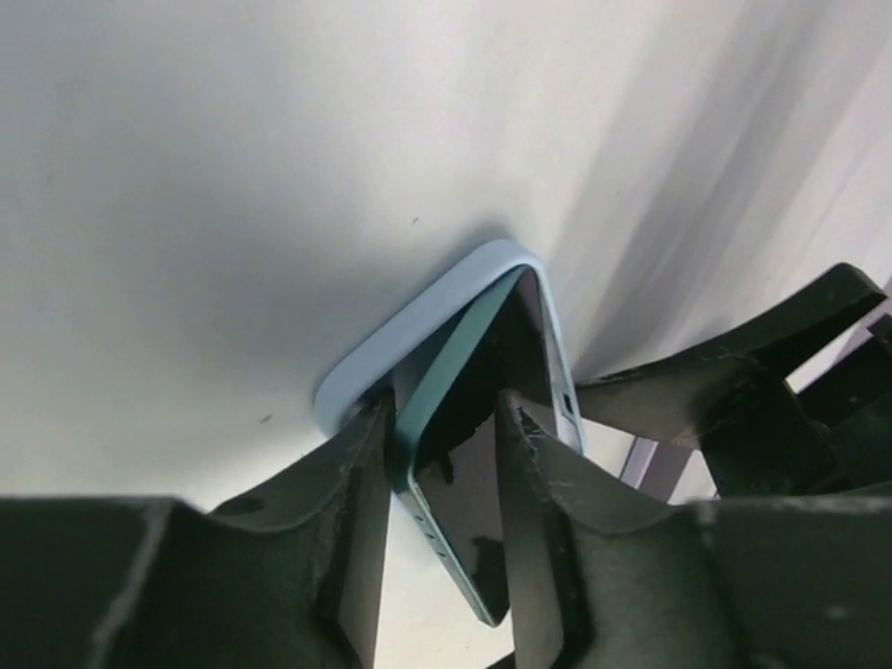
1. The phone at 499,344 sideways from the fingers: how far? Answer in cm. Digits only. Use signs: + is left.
-1.5
